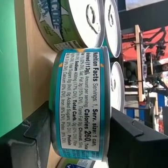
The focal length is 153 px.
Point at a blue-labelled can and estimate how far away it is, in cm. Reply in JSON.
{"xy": [80, 100], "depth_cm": 8.1}
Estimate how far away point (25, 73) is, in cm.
11.8
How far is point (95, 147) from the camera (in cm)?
8.4
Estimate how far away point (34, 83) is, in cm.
11.9
